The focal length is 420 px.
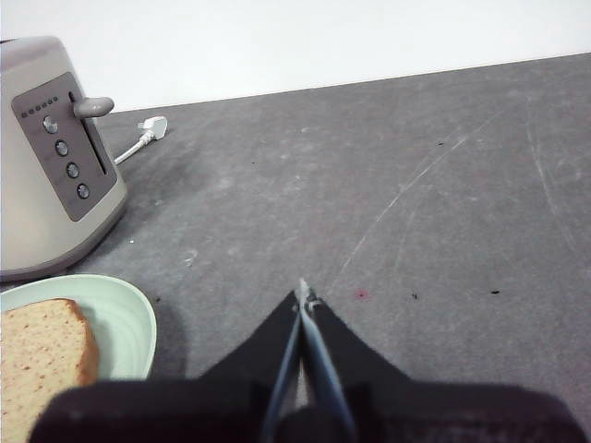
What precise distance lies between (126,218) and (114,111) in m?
0.48

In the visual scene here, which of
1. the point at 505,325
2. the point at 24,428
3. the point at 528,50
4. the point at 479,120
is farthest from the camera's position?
the point at 528,50

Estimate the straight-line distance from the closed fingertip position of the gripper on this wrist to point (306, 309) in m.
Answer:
0.01

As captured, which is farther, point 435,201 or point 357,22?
point 357,22

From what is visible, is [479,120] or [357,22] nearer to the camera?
[479,120]

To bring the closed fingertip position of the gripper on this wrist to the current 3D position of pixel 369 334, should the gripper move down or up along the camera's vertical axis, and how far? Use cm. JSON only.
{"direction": "down", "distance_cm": 4.5}

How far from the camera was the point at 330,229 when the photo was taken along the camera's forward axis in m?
0.38

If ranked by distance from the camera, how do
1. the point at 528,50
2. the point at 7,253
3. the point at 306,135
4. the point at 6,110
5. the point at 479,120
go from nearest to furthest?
the point at 6,110 < the point at 7,253 < the point at 479,120 < the point at 306,135 < the point at 528,50

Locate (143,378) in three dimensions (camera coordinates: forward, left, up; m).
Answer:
(0.246, 0.094, -0.094)

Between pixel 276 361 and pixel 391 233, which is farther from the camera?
pixel 391 233

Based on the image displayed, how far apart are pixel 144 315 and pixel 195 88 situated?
60.3 centimetres

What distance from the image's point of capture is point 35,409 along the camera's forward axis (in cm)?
23.1

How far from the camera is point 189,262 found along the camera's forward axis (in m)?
0.37

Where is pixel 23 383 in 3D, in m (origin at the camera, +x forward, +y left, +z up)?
(0.248, 0.167, -0.098)

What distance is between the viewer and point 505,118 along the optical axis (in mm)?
511

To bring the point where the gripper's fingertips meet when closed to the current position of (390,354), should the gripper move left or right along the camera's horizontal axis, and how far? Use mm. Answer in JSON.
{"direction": "right", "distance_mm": 52}

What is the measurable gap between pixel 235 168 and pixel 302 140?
0.10 metres

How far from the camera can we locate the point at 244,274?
1.118 ft

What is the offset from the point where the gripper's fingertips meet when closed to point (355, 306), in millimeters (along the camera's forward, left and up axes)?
(169, -36, -31)

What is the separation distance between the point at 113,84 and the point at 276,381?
86.0 cm

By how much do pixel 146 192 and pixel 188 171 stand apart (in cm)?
6.2

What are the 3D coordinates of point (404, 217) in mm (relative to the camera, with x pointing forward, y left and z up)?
(373, -91, 3)

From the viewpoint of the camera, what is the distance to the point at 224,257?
14.30 inches

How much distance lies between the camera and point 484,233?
1.104ft

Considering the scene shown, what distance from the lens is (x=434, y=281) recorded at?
0.30 metres

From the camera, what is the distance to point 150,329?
0.27m

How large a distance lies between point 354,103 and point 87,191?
418 millimetres
